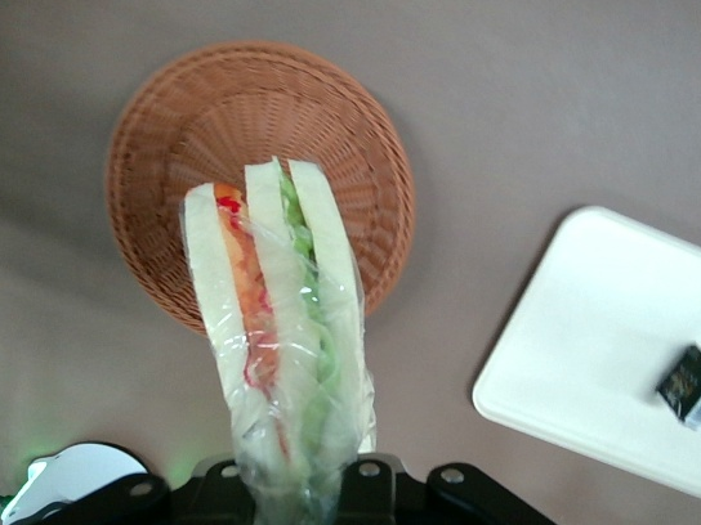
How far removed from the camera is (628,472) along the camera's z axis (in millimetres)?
594

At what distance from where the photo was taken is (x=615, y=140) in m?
0.475

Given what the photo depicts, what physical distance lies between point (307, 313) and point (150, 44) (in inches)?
17.42

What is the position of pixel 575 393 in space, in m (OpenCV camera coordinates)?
(0.258, 0.150, 0.564)

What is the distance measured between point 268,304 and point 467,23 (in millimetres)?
405

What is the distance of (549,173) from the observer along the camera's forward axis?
1.610 ft

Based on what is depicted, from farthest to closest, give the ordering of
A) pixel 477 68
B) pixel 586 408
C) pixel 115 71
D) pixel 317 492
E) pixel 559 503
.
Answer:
pixel 559 503
pixel 586 408
pixel 115 71
pixel 477 68
pixel 317 492

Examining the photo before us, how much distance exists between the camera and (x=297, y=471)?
0.128 meters

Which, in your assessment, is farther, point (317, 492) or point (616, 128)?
point (616, 128)

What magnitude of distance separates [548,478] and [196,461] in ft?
1.455

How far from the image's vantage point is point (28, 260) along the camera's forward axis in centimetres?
57.2

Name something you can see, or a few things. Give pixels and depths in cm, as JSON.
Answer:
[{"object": "tray", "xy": [567, 375], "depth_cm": 55.7}, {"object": "sandwich", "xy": [284, 349], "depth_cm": 14.3}, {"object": "basket", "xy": [258, 129], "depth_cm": 49.0}]

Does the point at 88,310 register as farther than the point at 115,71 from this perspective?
Yes

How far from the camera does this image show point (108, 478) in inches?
24.94

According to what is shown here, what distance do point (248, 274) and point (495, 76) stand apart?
0.397 meters

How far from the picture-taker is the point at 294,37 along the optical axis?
0.471 metres

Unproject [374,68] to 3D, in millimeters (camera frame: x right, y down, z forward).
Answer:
(23, -184, 474)

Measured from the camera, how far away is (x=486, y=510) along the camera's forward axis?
10.0 cm
